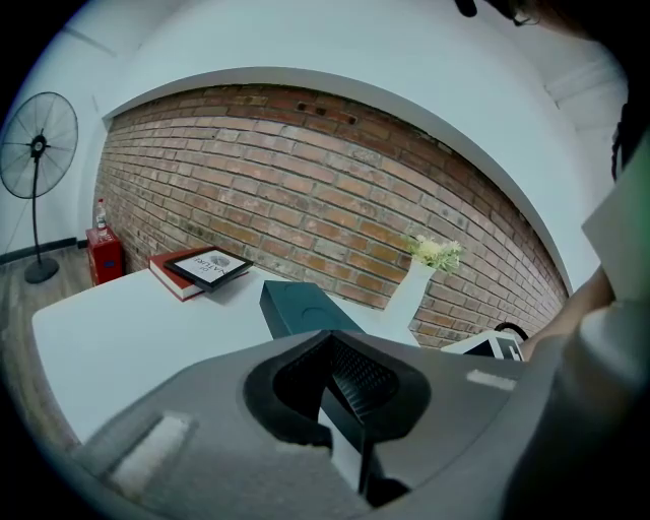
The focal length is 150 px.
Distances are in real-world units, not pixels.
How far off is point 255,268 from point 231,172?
0.384 meters

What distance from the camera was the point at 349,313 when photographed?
491 millimetres

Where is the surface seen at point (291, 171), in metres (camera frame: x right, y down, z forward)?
(-0.123, -0.296, 0.482)

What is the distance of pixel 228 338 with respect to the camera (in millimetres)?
230

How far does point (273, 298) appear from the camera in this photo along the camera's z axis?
0.972 feet

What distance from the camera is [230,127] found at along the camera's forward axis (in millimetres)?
445

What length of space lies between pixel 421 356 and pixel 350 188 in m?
0.513

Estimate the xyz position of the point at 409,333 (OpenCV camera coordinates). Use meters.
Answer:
(0.286, 0.269, 0.466)

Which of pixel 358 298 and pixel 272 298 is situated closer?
pixel 272 298

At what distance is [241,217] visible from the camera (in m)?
0.519

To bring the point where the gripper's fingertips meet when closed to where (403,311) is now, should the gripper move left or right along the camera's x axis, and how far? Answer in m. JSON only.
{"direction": "right", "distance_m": 0.224}

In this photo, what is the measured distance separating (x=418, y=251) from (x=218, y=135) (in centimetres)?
85.5

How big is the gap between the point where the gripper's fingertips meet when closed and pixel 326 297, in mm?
279

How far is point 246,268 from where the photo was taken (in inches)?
16.79

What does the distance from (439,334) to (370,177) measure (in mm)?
762

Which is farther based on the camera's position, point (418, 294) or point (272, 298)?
point (418, 294)

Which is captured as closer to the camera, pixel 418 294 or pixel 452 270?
pixel 418 294

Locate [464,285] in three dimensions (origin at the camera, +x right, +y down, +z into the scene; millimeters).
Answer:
(609, 130, 544)

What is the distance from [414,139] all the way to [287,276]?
0.701 m

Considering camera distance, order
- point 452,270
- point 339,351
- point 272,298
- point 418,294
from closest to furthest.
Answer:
1. point 339,351
2. point 272,298
3. point 418,294
4. point 452,270

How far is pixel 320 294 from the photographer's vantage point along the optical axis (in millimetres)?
388

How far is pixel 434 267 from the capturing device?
0.375 m

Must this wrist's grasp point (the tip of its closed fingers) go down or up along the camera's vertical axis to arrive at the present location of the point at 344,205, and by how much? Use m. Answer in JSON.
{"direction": "up", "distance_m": 0.227}

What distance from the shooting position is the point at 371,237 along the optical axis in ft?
1.702

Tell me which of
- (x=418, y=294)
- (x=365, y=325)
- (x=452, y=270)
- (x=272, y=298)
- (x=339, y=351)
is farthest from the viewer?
(x=452, y=270)

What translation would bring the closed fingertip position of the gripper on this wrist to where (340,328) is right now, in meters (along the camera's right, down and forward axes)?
(0.017, 0.085, 0.169)

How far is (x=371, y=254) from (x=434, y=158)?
44.3 centimetres
